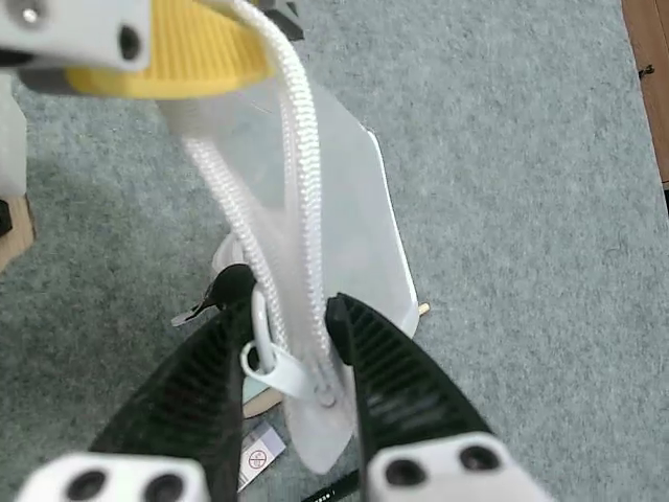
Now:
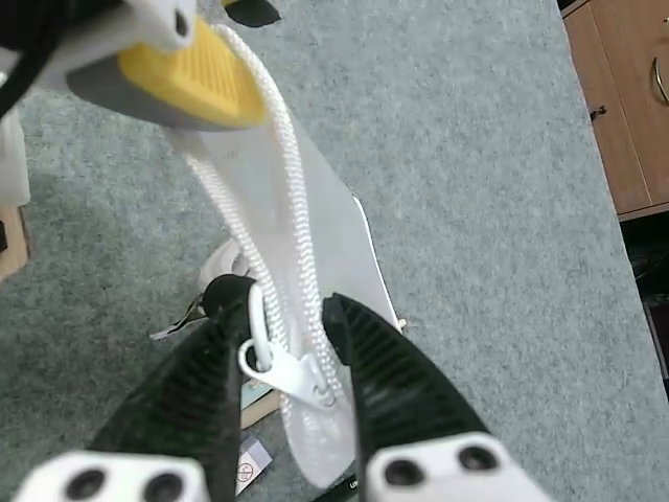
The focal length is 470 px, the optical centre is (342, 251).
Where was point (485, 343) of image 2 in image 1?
[513, 327]
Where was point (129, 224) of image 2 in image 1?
[137, 203]
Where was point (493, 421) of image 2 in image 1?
[518, 408]
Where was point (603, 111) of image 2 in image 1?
[651, 70]
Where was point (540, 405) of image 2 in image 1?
[569, 391]
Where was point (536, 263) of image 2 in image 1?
[572, 242]
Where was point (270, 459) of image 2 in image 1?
[283, 446]
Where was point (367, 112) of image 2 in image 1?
[392, 78]
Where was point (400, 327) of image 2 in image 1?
[420, 314]
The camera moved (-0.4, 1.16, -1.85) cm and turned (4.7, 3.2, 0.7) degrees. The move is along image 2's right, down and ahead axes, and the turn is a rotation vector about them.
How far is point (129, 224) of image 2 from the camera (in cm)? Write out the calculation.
Same point in image 1: (137, 203)
Lens distortion: small
Without the rotation = (137, 203) rotated by (-4.7, -3.2, -0.7) degrees = (106, 244)
Disparity in x = 106 - 129 = -23 px
Pixels from centre = 106 - 342 = -236 px
Depth = (focal length * move right - pixels from centre * move ahead) / disparity = (470 * (-0.4) - (-236) * (-1.85)) / (-23) = (-188 - 436.6) / (-23) = -624.6 / (-23) = 27.2 cm
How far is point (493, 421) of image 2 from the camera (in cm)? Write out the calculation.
Same point in image 1: (518, 408)
Lens distortion: small
Without the rotation = (518, 408) rotated by (-4.7, -3.2, -0.7) degrees = (496, 447)
Disparity in y = 447 - 421 = 26 px
Pixels from centre = 447 - 251 = 196 px
Depth = (focal length * move down - pixels from centre * move ahead) / disparity = (470 * 1.16 - 196 * (-1.85)) / 26 = (545.2 - (-362.6)) / 26 = 907.8 / 26 = 34.9 cm
